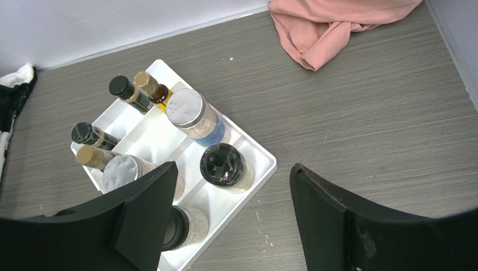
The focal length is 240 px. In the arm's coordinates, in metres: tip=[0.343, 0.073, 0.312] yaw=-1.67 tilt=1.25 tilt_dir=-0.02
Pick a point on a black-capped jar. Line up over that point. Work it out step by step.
Black-capped jar: pixel (226, 169)
Where the gripper would land: (275, 208)
Offset right in the picture ≈ -0.055 m
Offset up in the picture ≈ 0.044 m
Picture right, in the arm's axes = (cos(yaw), sin(yaw)) = (cos(-1.67), sin(-1.67)) = (-0.099, -0.995)
Picture up, in the arm's axes = (-sin(yaw), cos(yaw)) = (0.995, -0.099)
Move = offset right × picture right + offset up × picture up = -0.055 × (-0.099, -0.995) + 0.044 × (0.995, -0.099) = (0.049, 0.050) m
New position = tip + move = (0.343, 0.073) + (0.049, 0.050) = (0.392, 0.123) m
Length of the move = √(0.049² + 0.050²) = 0.070 m
Already lined up (within 0.02 m)? 0.070 ≥ 0.02, so no
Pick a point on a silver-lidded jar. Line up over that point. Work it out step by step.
Silver-lidded jar: pixel (193, 117)
Where the gripper would land: (275, 208)
Offset right in the picture ≈ -0.090 m
Offset up in the picture ≈ 0.111 m
Picture right, in the arm's axes = (cos(yaw), sin(yaw)) = (cos(-1.67), sin(-1.67)) = (-0.099, -0.995)
Picture up, in the arm's axes = (-sin(yaw), cos(yaw)) = (0.995, -0.099)
Move = offset right × picture right + offset up × picture up = -0.090 × (-0.099, -0.995) + 0.111 × (0.995, -0.099) = (0.119, 0.079) m
New position = tip + move = (0.343, 0.073) + (0.119, 0.079) = (0.462, 0.152) m
Length of the move = √(0.119² + 0.079²) = 0.143 m
Already lined up (within 0.02 m)? 0.143 ≥ 0.02, so no
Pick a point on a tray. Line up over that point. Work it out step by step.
Tray: pixel (153, 140)
Where the gripper would land: (275, 208)
Offset right in the picture ≈ -0.245 m
Offset up in the picture ≈ 0.142 m
Picture right, in the arm's axes = (cos(yaw), sin(yaw)) = (cos(-1.67), sin(-1.67)) = (-0.099, -0.995)
Picture up, in the arm's axes = (-sin(yaw), cos(yaw)) = (0.995, -0.099)
Move = offset right × picture right + offset up × picture up = -0.245 × (-0.099, -0.995) + 0.142 × (0.995, -0.099) = (0.166, 0.230) m
New position = tip + move = (0.343, 0.073) + (0.166, 0.230) = (0.509, 0.303) m
Length of the move = √(0.166² + 0.230²) = 0.284 m
Already lined up (within 0.02 m)? 0.284 ≥ 0.02, so no
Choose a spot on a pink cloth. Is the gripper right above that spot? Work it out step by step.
Pink cloth: pixel (315, 22)
Where the gripper would land: (275, 208)
Offset right in the picture ≈ 0.104 m
Offset up in the picture ≈ 0.343 m
Picture right, in the arm's axes = (cos(yaw), sin(yaw)) = (cos(-1.67), sin(-1.67)) = (-0.099, -0.995)
Picture up, in the arm's axes = (-sin(yaw), cos(yaw)) = (0.995, -0.099)
Move = offset right × picture right + offset up × picture up = 0.104 × (-0.099, -0.995) + 0.343 × (0.995, -0.099) = (0.331, -0.137) m
New position = tip + move = (0.343, 0.073) + (0.331, -0.137) = (0.674, -0.064) m
Length of the move = √(0.331² + (-0.137)²) = 0.358 m
Lined up (within 0.02 m)? 0.358 ≥ 0.02, so no
